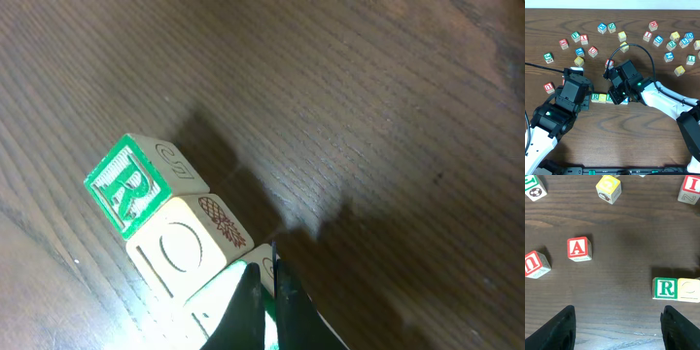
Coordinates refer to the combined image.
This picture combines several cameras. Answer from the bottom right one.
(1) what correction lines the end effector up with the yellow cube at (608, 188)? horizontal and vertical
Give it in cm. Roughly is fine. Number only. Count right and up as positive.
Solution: [-1, 5]
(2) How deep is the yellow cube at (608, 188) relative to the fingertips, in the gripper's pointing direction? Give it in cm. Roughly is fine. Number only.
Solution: 22
